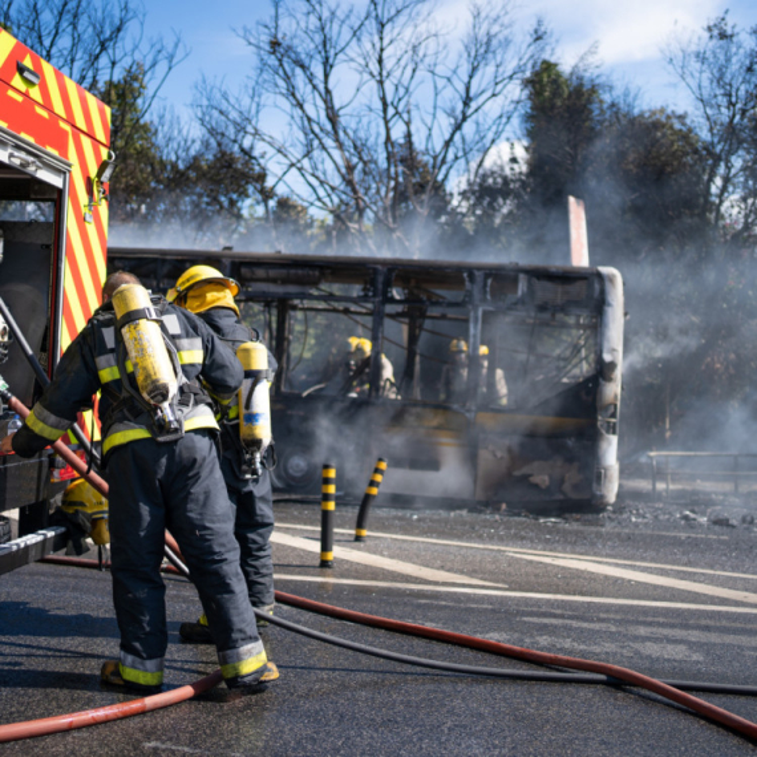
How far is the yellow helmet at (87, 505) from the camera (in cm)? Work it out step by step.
Edges: (63, 492), (109, 542)
Actual size ≈ 31.5 cm
Size in the image = √((109 − 63)² + (542 − 492)²) = 68 px
Focal length ≈ 880 px
Distance = focal length × actual size ÷ size in the image = 880 × 31.5 ÷ 68 = 407.6 cm
